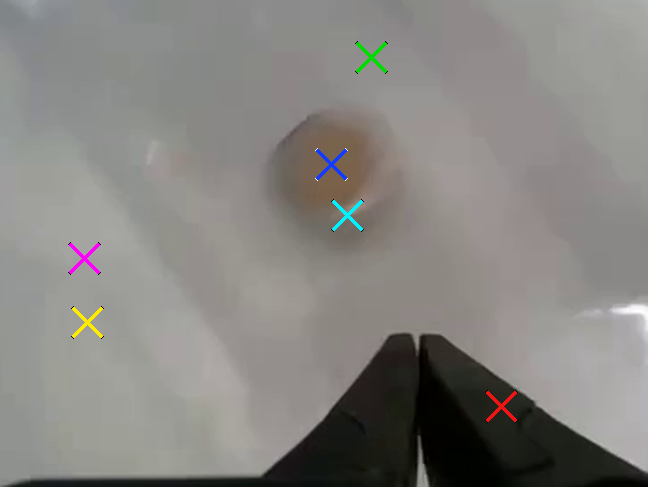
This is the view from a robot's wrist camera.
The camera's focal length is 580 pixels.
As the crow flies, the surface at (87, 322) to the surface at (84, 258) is 2.7cm.
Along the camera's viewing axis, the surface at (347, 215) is 24.9cm out.
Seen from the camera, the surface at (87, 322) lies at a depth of 25.1cm.
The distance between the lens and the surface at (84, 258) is 25.4cm.
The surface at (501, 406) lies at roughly 7.3cm from the camera.
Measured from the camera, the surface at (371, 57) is 25.6cm away.
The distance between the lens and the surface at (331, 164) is 25.2cm.
